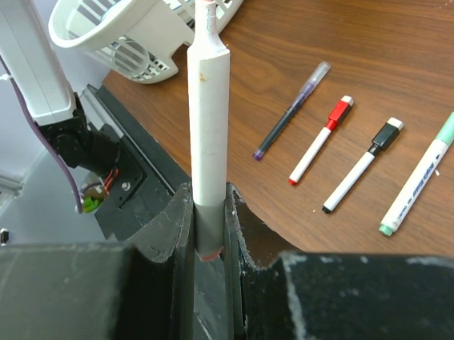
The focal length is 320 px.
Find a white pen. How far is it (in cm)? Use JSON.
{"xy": [207, 54], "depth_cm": 8.6}
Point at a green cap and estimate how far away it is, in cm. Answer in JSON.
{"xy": [449, 131], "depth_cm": 26.7}
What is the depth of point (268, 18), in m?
0.476
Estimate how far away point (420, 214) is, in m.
0.263
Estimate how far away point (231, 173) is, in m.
0.402
